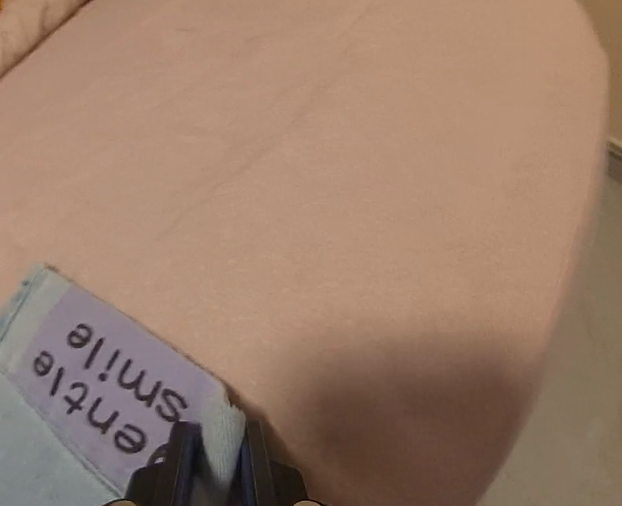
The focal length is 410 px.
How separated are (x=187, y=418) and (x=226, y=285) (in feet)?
0.156

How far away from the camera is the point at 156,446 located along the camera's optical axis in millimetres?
110

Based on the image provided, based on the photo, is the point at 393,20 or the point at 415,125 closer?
the point at 415,125

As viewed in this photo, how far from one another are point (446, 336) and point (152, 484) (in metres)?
0.090

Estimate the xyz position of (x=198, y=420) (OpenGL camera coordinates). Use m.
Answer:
(-0.034, -0.051, -0.113)

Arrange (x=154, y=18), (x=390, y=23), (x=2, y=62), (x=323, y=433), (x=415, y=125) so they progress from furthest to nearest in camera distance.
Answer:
(x=2, y=62)
(x=154, y=18)
(x=390, y=23)
(x=415, y=125)
(x=323, y=433)

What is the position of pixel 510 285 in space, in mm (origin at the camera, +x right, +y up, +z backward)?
(65, -7, -121)

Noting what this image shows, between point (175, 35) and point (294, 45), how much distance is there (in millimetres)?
112

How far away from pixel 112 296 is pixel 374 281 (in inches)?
3.92

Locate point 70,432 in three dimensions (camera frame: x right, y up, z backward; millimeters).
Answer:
(-84, -62, -115)

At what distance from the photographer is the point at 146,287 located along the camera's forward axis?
145 mm

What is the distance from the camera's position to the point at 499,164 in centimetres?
14.7

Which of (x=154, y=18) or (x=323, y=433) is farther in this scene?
(x=154, y=18)

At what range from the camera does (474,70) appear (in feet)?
0.600

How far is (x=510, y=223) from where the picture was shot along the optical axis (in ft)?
0.435

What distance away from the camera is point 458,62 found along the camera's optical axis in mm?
188

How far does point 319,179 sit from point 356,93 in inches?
2.27

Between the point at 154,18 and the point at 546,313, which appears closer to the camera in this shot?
the point at 546,313

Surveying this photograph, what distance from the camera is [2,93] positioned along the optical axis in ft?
1.177

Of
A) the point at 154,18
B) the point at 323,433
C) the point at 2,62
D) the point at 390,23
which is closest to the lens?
the point at 323,433

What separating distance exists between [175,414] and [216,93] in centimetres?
16.5

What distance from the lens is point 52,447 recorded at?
112 mm

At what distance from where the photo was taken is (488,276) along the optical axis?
124 millimetres
